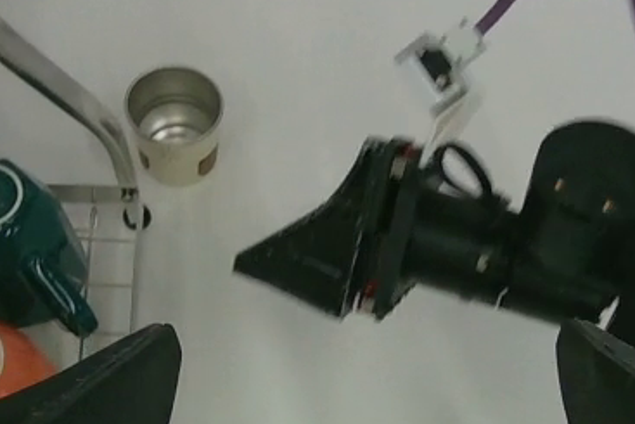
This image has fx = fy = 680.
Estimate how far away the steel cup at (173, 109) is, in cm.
58.4
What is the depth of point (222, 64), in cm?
66.8
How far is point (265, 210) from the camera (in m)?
0.614
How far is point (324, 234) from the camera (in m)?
0.365
